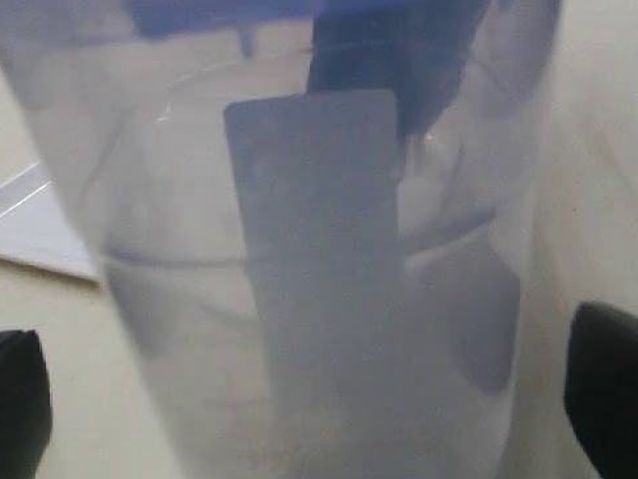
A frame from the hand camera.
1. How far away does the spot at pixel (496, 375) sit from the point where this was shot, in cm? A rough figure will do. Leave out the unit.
22
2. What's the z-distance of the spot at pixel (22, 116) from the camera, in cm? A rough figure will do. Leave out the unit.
48
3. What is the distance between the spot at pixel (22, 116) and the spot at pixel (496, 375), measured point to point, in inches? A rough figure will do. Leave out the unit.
16
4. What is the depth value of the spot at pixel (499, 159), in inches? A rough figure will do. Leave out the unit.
13
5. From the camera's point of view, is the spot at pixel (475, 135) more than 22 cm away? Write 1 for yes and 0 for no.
1
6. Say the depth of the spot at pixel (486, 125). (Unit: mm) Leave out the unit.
357
